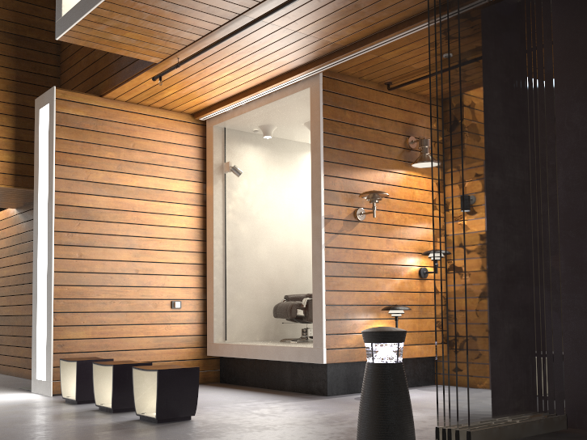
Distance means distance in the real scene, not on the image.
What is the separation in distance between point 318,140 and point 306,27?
3.92 feet

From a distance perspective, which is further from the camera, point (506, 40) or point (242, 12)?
point (242, 12)

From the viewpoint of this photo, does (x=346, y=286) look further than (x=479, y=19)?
Yes

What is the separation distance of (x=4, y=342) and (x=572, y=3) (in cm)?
816

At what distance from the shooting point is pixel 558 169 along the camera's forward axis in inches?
193

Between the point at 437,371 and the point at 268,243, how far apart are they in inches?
181

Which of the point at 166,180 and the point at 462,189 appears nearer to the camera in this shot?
the point at 462,189

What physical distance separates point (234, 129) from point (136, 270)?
2.01 metres

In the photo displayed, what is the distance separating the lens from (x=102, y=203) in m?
7.47

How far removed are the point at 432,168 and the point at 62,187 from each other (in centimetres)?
433

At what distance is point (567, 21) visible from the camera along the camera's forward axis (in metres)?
4.96

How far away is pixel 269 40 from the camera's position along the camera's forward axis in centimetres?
612

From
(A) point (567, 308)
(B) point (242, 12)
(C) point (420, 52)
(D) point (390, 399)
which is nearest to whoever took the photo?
(D) point (390, 399)

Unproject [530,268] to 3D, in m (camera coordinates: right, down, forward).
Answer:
(1.46, 0.30, 4.38)

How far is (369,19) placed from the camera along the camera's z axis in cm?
571

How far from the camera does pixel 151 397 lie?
5.41m

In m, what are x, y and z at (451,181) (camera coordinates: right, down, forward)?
(0.91, -0.22, 4.13)

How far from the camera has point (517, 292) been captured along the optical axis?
4.28 m

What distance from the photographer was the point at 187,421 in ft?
16.9

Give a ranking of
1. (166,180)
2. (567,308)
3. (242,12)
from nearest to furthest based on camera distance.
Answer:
(567,308) < (242,12) < (166,180)

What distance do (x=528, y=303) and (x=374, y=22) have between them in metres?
2.63

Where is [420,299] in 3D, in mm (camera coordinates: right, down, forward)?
(1302, 820, 7317)

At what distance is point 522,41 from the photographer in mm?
4562
